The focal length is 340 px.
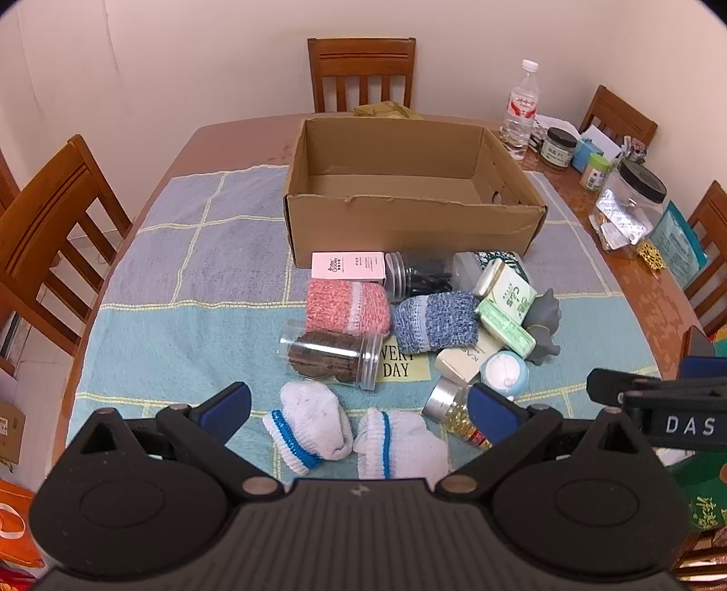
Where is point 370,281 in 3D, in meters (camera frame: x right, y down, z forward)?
(0.012, -0.026, 0.368)

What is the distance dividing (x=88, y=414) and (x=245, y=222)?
0.335 metres

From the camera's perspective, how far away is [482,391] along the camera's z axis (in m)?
0.127

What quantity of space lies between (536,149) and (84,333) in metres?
0.938

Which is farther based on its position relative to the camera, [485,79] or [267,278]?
[485,79]

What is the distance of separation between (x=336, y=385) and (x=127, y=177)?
159.6cm

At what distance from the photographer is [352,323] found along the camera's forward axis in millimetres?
332

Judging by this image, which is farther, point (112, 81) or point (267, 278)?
point (112, 81)

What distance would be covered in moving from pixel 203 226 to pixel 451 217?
35.0 centimetres

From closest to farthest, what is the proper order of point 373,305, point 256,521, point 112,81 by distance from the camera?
point 256,521 → point 373,305 → point 112,81

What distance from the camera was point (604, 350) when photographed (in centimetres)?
34.6

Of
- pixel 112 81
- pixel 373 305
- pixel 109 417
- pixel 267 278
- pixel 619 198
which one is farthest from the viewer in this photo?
pixel 112 81

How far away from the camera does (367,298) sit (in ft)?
1.122

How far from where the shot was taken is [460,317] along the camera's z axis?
12.10 inches

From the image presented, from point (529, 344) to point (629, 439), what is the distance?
22.1 centimetres

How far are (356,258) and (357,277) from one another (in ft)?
0.085

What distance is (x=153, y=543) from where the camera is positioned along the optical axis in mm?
37

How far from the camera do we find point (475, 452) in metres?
0.280

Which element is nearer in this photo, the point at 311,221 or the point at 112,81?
the point at 311,221

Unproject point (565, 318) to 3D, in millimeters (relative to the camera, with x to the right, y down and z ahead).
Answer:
(263, 16, 374)

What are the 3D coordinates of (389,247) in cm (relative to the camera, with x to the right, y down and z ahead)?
(3.4, -6.5, 37.9)

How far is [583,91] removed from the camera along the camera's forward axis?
3.481 feet

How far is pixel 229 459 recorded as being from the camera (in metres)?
0.068
